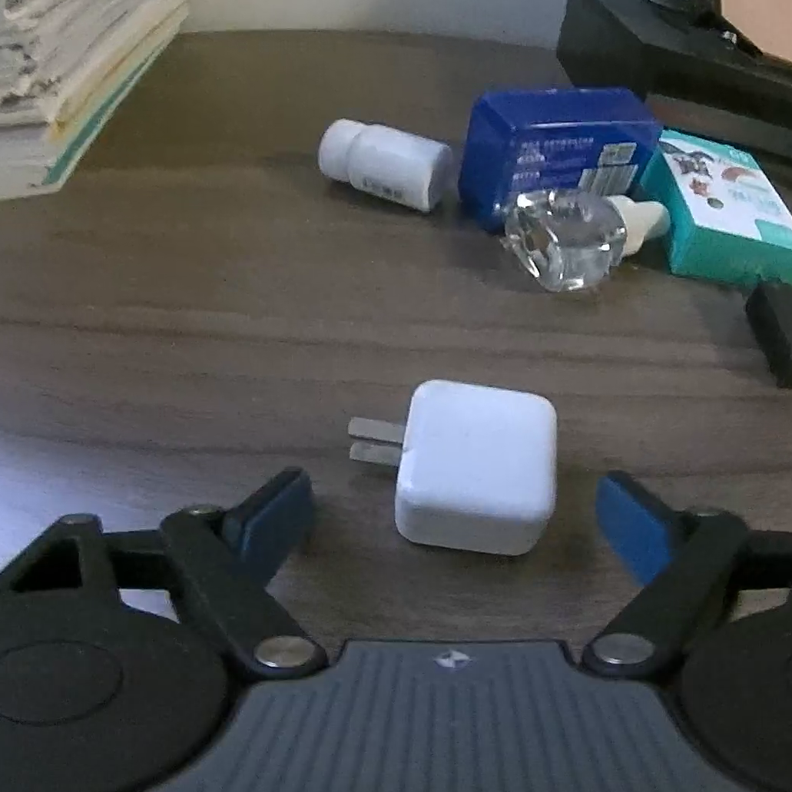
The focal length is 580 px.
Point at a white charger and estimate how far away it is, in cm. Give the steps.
Location: (474, 454)
Endpoints: (441, 546), (463, 384)
Size in the image = √((463 - 441)² + (546 - 384)²) = 163 px
True size ≈ 4.4 cm
Depth = focal length · true size / size in the image = 580 · 4.4 / 163 = 15.7 cm
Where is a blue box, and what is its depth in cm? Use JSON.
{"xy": [551, 138], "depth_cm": 22.4}
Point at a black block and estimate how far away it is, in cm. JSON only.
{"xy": [790, 326], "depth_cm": 21.1}
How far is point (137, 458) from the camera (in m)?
0.160
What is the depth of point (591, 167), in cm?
24.6
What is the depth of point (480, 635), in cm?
14.0
